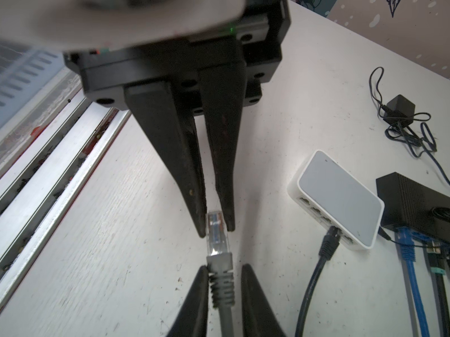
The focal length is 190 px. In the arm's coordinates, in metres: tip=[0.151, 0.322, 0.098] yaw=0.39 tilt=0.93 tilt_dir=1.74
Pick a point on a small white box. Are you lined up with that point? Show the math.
Small white box: pixel (332, 197)
Where the gripper would land if lowered vertically: (223, 274)
Error right in the image ≈ 0.149 m
Error up in the image ≈ 0.065 m
Image right, in the arm's axes = (cos(yaw), sin(yaw)) = (cos(0.39), sin(0.39)) = (0.925, 0.380)
Image up, in the arm's axes = (-sin(yaw), cos(yaw)) = (-0.380, 0.925)
Move = error right × image right + error up × image up = 0.149 × (0.925, 0.380) + 0.065 × (-0.380, 0.925) = (0.113, 0.117) m
Goal = tip + move = (0.151, 0.322) + (0.113, 0.117) = (0.264, 0.439) m
Length of the move = √(0.113² + 0.117²) = 0.163 m
Lined up (within 0.02 m)? 0.163 ≥ 0.02, so no
